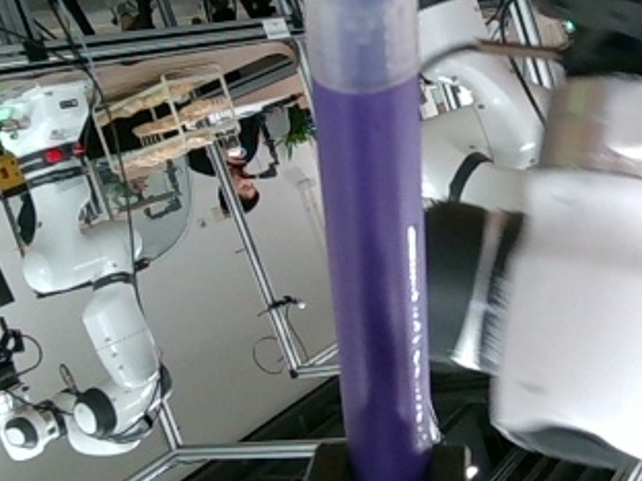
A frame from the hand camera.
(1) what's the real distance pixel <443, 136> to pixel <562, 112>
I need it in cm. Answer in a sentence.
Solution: A string stretched from pixel <443, 136> to pixel <562, 112> would measure 73.3 cm.
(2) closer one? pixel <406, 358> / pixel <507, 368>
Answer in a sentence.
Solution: Of pixel <406, 358> and pixel <507, 368>, the lower depth value goes to pixel <406, 358>.
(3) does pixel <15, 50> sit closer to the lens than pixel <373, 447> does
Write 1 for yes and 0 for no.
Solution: 0
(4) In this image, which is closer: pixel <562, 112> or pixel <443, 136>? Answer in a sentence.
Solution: Between pixel <562, 112> and pixel <443, 136>, the one that comes first in depth is pixel <562, 112>.
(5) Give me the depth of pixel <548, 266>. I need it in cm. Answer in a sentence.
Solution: In this image, the depth of pixel <548, 266> is roughly 30.5 cm.
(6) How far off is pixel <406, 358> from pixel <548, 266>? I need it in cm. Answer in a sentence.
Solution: Between pixel <548, 266> and pixel <406, 358>, the distance is 19.5 cm.
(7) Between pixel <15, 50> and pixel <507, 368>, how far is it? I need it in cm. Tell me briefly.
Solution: Straight-line distance, pixel <507, 368> to pixel <15, 50>: 136.2 cm.
